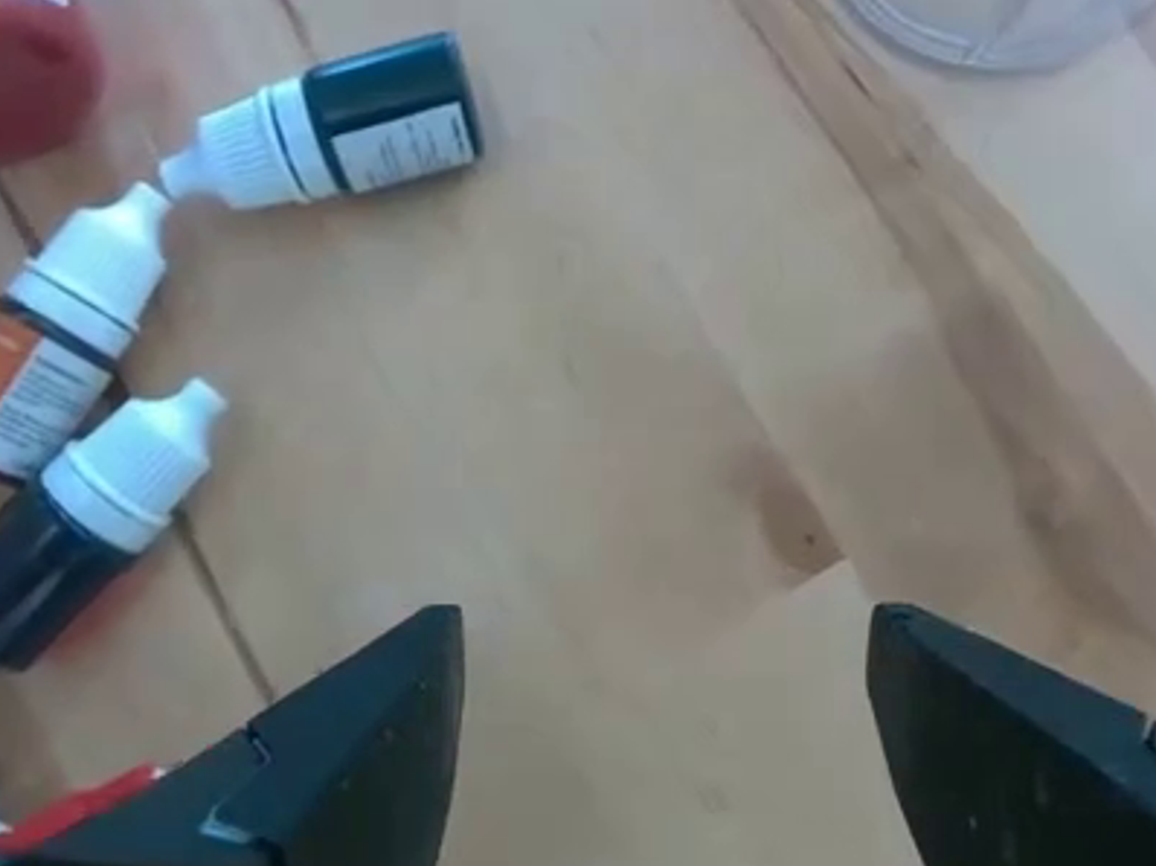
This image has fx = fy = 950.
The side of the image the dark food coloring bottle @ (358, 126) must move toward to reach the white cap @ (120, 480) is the left.
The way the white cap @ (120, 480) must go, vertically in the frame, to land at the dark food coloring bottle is up.
